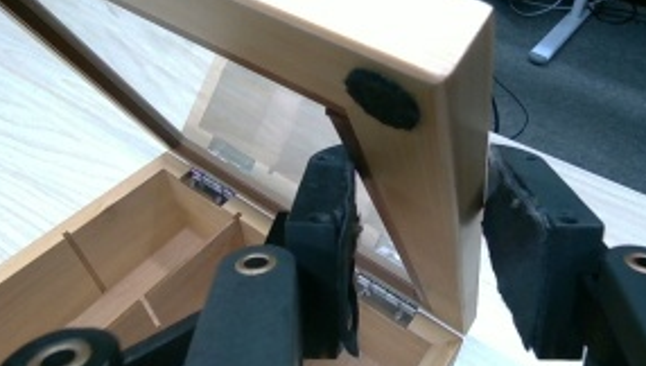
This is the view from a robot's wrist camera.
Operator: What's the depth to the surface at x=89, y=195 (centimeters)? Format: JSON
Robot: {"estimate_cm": 42.3}
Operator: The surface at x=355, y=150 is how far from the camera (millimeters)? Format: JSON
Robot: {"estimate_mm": 88}
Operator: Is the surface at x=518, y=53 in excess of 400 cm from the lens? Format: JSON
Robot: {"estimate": false}
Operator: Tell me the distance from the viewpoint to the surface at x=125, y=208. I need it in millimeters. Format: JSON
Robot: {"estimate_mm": 327}
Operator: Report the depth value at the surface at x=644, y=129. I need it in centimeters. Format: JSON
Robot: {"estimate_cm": 136.9}
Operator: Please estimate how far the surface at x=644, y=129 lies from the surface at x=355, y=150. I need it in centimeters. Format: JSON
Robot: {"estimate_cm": 161.0}
